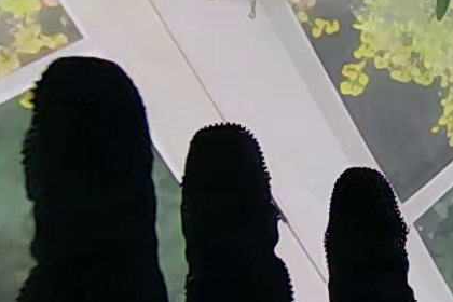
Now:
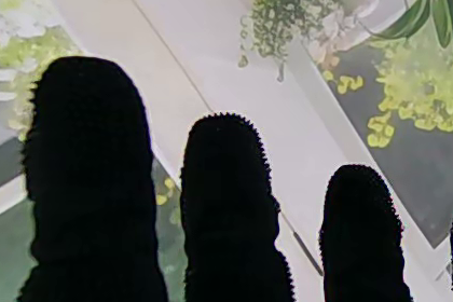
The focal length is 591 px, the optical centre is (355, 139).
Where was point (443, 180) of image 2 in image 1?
[417, 135]
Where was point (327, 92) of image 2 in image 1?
[300, 33]
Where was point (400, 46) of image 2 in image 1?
out of view
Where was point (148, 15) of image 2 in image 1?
out of view
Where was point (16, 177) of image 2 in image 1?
out of view
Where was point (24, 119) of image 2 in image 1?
out of view
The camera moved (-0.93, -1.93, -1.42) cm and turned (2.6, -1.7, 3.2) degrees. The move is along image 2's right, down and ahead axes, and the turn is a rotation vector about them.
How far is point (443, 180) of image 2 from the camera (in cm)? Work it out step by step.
Match in image 1: (417, 135)
Lens distortion: small
Corrected for the turn = (417, 135) rotated by (-2.6, 1.7, -3.2) degrees = (435, 158)
Parallax in y = 158 - 180 = -22 px
Pixels from centre = 158 - 139 = 19 px
Depth = (focal length * move down - pixels from centre * move ahead) / parallax = (591 * (-1.93) - 19 * (-1.42)) / (-22) = (-1140.63 - (-26.98)) / (-22) = -1113.65 / (-22) = 50.6 cm
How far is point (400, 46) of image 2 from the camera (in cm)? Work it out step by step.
Match in image 1: out of view, so can't triangulate
Depth by eye ≈ 49.7 cm
